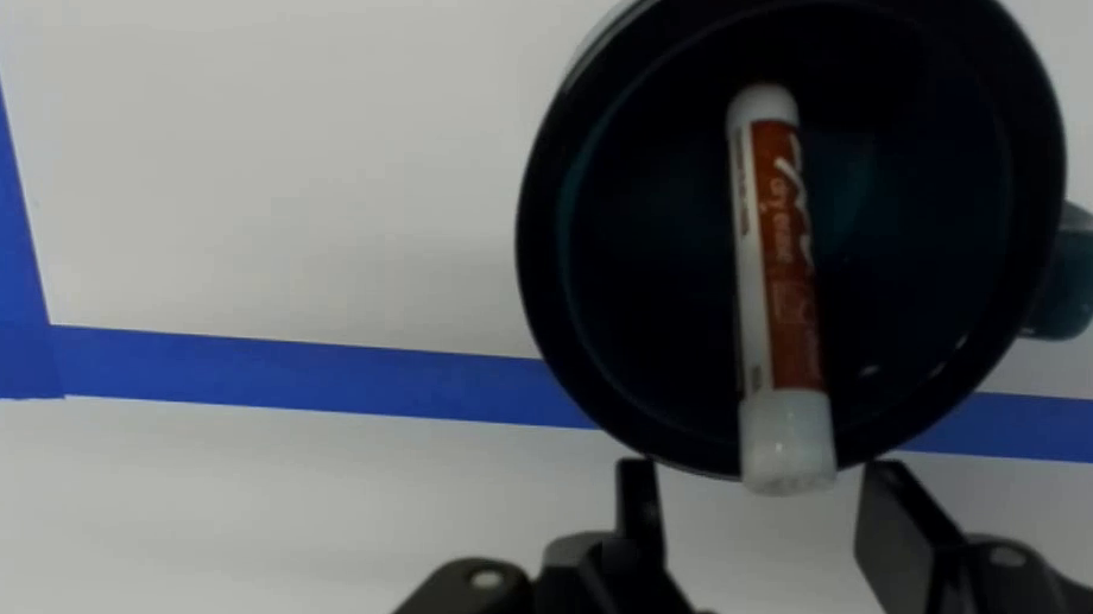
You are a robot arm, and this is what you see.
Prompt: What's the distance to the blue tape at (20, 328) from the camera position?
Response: The estimated depth of the blue tape at (20, 328) from the camera is 26.1 centimetres.

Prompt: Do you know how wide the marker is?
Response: Measured across, the marker comes to 1.6 centimetres.

